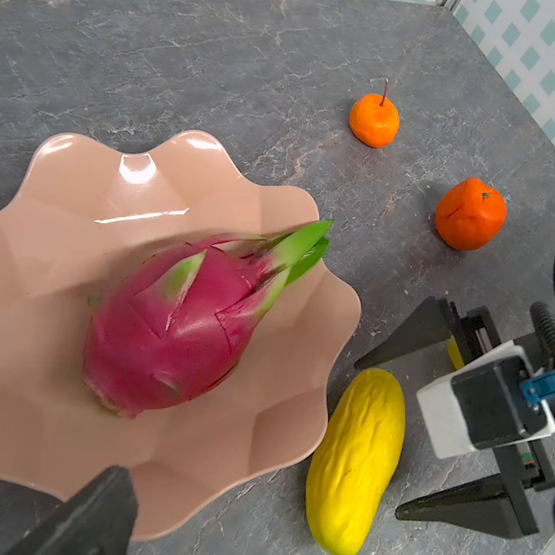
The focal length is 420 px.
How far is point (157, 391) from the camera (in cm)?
23.7
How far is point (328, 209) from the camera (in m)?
0.448
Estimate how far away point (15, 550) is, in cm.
6.9
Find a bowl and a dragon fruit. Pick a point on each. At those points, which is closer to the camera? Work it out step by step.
Bowl: pixel (16, 269), depth ≈ 26.4 cm
Dragon fruit: pixel (172, 326), depth ≈ 23.7 cm
Comparison: 23.7 < 26.4
Closer to the camera: dragon fruit
